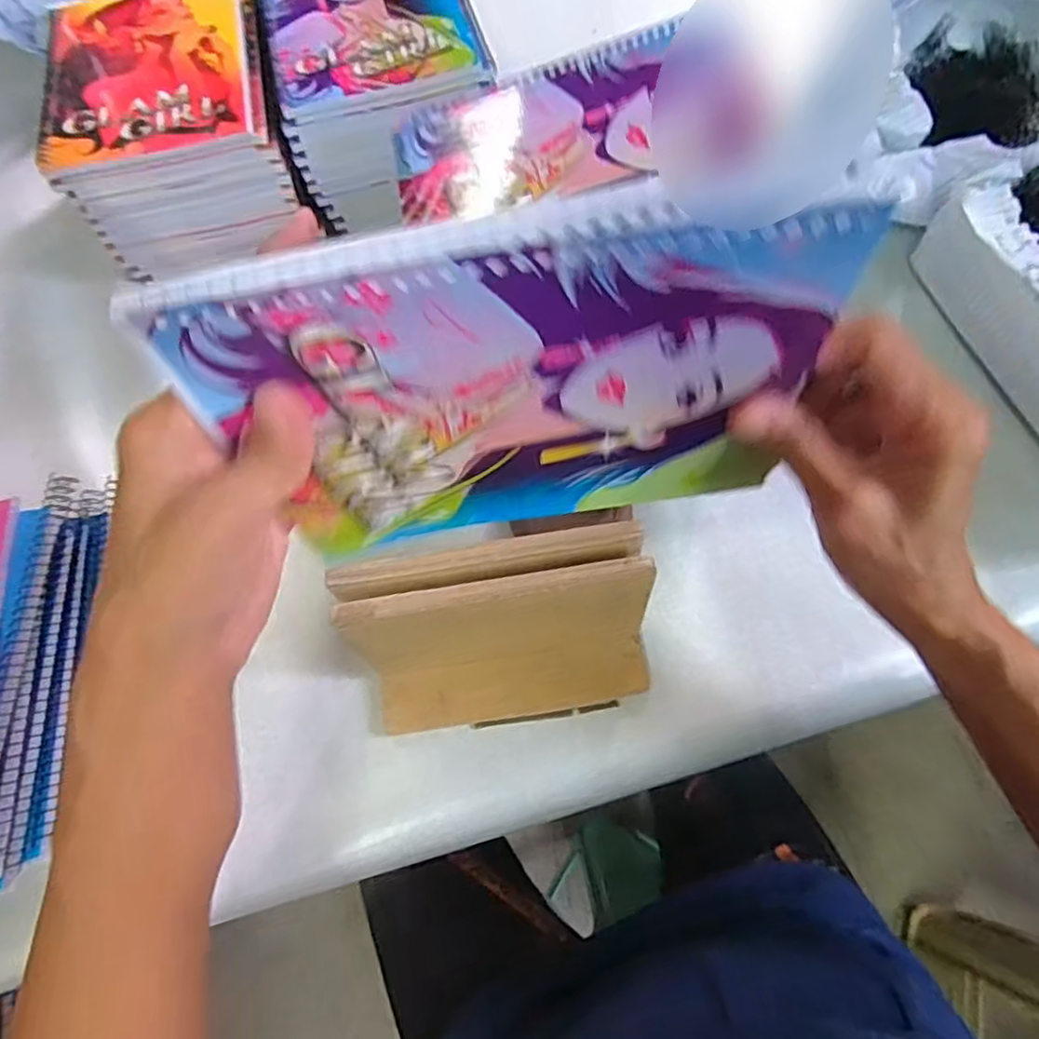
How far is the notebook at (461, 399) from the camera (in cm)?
22.7
